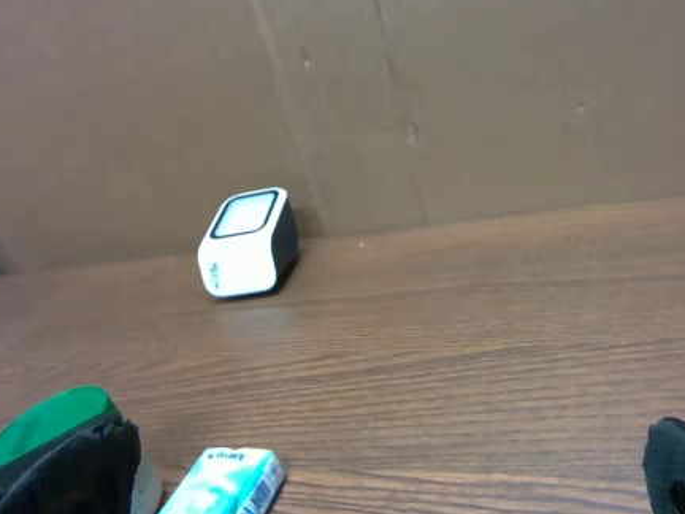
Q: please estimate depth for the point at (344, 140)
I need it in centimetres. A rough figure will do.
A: 64
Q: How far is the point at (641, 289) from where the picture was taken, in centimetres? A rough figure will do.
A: 41
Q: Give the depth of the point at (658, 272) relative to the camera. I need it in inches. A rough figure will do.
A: 17
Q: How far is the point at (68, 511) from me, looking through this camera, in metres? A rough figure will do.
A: 0.08
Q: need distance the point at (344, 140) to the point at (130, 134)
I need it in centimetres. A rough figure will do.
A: 32
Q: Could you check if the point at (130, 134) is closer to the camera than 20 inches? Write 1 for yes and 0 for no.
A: 0
